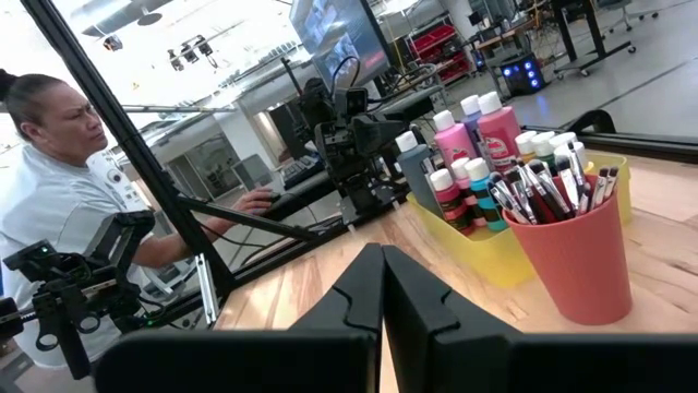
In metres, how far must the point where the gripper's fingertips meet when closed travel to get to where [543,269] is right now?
0.233

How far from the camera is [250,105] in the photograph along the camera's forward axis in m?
4.706

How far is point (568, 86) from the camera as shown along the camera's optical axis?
158.85 inches

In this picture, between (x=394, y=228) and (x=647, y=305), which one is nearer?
(x=647, y=305)

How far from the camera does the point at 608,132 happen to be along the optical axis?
1.981 feet

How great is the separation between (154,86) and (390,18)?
316.9 centimetres

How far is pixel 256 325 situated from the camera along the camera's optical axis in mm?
574

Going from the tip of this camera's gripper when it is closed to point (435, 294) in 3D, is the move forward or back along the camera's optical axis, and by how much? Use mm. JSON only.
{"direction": "back", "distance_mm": 37}

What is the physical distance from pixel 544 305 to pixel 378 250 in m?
0.304

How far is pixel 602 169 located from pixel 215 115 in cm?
483.4

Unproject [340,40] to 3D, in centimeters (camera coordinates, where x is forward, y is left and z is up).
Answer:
(117.7, 2.4, 52.1)

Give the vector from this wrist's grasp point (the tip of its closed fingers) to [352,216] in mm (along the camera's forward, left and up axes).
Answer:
(652, 1, -21)

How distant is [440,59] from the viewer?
5024 mm

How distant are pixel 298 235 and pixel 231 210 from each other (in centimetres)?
15.4

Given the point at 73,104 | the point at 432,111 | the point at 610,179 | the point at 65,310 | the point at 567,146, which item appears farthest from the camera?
the point at 432,111

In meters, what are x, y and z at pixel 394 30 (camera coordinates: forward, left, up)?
(4.851, -0.631, 2.299)

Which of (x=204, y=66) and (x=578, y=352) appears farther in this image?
(x=204, y=66)

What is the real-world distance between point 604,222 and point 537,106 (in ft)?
14.051

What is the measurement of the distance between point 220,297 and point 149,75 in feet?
14.455

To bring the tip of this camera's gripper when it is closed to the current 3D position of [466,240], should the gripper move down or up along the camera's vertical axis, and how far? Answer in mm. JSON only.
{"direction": "down", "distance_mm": 27}

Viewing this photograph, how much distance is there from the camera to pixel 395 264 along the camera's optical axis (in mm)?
89

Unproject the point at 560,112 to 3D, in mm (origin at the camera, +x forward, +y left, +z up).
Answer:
(3395, -2037, 818)

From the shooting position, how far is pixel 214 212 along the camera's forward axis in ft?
2.484

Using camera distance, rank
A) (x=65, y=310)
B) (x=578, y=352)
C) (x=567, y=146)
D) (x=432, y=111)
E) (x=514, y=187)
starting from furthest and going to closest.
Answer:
1. (x=432, y=111)
2. (x=65, y=310)
3. (x=567, y=146)
4. (x=514, y=187)
5. (x=578, y=352)

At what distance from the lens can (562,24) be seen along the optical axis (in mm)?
4460

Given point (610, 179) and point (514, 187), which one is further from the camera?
point (514, 187)

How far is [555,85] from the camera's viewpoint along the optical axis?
434.0 centimetres
